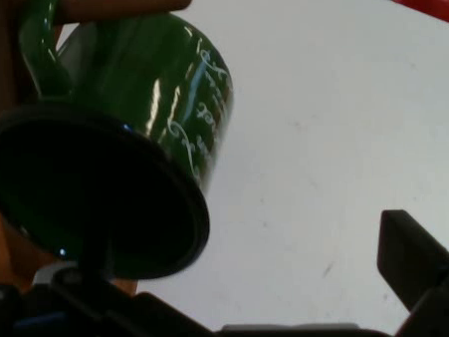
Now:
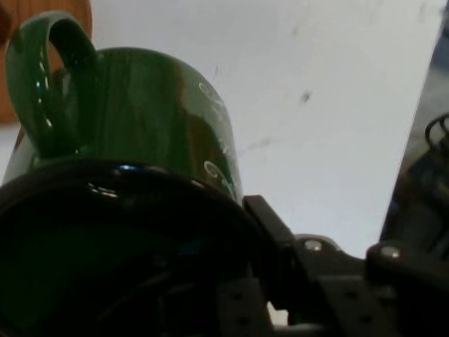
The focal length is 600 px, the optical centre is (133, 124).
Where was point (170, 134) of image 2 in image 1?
moved
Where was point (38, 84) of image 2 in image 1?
moved
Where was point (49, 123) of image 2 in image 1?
moved
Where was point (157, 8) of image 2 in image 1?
[203, 275]
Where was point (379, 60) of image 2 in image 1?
out of view
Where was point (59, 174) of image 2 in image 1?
moved
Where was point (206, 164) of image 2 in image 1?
moved
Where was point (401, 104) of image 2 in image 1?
out of view
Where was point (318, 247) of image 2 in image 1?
on the gripper
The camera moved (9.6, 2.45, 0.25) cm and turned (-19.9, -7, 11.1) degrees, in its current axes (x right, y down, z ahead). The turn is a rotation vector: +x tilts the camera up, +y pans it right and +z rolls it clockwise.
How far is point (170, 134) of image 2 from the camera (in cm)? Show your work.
Match in image 1: it moved, so can't triangulate
Depth ~ 15.5 cm
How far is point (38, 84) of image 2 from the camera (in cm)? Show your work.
Match in image 1: it moved, so can't triangulate
Depth ~ 13.5 cm
